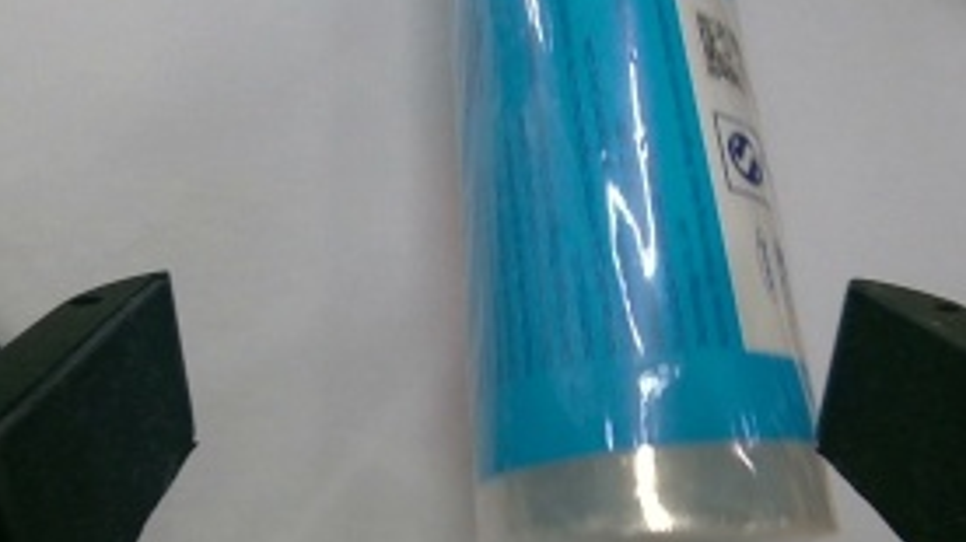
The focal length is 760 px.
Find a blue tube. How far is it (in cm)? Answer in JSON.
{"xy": [624, 229], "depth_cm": 12.3}
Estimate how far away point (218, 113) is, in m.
0.191
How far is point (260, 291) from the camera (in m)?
0.177
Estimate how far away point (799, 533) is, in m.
0.113
